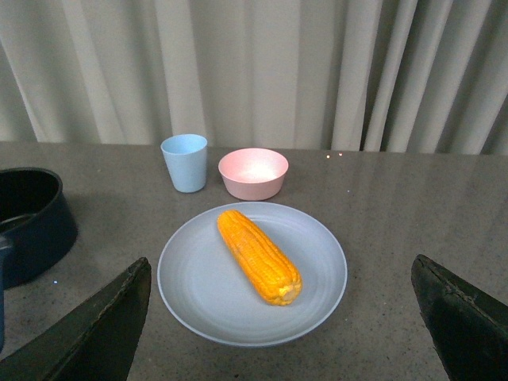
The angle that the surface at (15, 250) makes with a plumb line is 4 degrees.
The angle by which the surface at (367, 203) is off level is 0 degrees.
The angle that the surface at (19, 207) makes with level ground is 88 degrees.
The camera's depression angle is 33 degrees.
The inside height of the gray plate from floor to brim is 2.4 cm.
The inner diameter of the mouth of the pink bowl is 11.7 cm.
